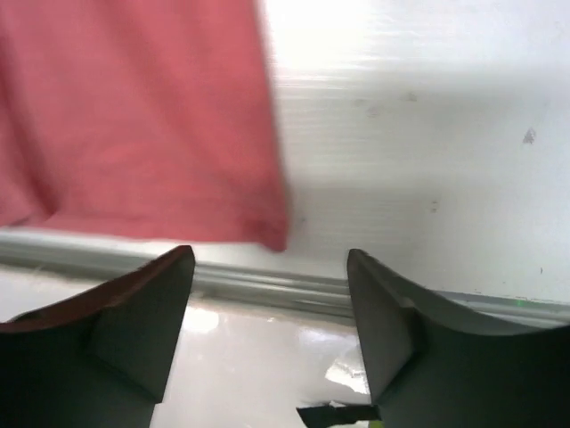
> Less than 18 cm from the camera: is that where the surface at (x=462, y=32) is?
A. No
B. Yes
B
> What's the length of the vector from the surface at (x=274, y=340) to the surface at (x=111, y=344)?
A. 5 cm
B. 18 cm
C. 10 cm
B
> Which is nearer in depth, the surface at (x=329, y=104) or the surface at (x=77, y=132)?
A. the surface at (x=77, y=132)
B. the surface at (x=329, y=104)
B
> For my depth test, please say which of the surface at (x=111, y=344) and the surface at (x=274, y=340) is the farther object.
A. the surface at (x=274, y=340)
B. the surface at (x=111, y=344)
A
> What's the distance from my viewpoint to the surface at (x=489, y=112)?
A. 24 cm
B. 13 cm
B
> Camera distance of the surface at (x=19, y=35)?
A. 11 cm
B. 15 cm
B
